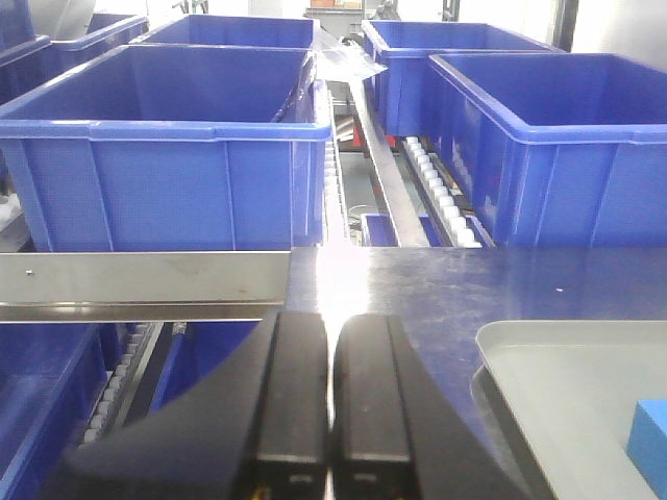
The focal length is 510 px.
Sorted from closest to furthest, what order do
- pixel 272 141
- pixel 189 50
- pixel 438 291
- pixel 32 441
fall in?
pixel 438 291 → pixel 272 141 → pixel 32 441 → pixel 189 50

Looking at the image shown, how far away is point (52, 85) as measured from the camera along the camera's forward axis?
2.077ft

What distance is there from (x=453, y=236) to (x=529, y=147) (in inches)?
6.91

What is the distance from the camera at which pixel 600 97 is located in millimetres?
940

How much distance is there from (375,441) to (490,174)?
596 mm

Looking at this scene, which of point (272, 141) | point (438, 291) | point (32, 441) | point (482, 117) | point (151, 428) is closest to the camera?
point (151, 428)

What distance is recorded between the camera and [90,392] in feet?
3.409

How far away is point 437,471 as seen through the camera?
6.9 centimetres

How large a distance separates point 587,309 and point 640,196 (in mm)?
197

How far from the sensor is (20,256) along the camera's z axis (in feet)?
1.872

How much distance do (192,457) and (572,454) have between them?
11.14 inches

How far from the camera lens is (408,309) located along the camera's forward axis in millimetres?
441

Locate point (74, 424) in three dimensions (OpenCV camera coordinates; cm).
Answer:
(-46.0, 36.9, 96.7)

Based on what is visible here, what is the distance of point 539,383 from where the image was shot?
0.336 metres

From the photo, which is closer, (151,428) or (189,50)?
(151,428)

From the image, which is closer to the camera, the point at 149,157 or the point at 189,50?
the point at 149,157

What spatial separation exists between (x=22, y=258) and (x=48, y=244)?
0.106 ft

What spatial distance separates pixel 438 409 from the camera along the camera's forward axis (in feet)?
0.278

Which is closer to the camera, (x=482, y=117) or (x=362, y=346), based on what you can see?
(x=362, y=346)

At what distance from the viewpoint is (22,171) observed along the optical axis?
52.4cm

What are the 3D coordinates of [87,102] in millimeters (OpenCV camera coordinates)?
(-328, -175, 726)

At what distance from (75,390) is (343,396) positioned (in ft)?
3.374

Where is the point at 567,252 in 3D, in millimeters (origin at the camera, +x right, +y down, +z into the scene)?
(250, 26, 526)
